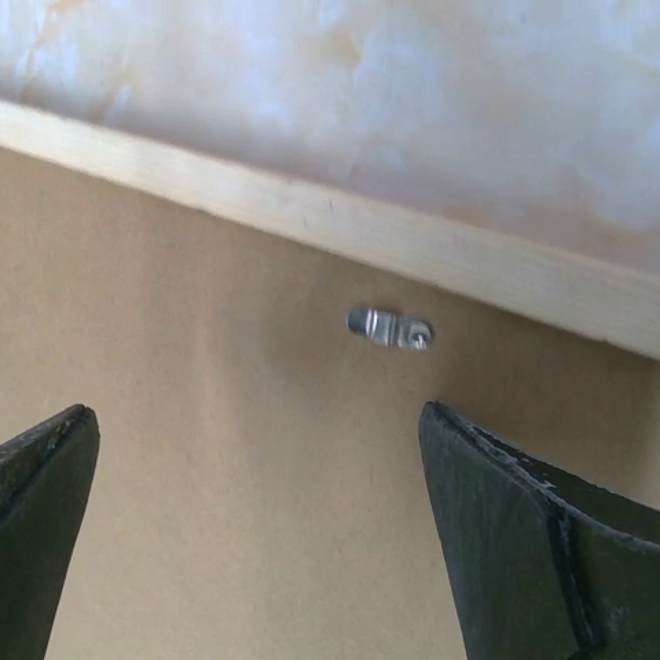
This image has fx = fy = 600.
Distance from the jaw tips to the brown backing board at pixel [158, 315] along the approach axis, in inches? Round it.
~2 inches
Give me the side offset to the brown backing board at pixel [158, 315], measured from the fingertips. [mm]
left 35 millimeters
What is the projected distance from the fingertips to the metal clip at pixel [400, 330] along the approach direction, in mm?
~24 millimeters
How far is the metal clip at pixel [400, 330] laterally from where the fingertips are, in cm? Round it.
right 4 centimeters
